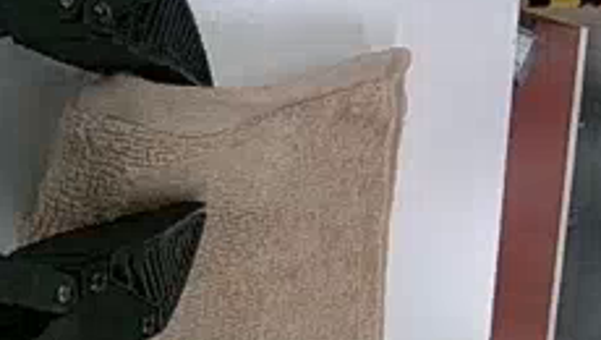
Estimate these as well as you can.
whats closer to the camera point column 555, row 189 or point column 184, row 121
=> point column 184, row 121
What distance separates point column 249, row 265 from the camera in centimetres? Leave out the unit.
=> 23.2
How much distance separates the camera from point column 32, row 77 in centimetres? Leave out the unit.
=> 18.2
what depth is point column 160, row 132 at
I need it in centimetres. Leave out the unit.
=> 19.8
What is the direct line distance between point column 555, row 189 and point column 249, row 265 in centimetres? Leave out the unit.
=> 282.9
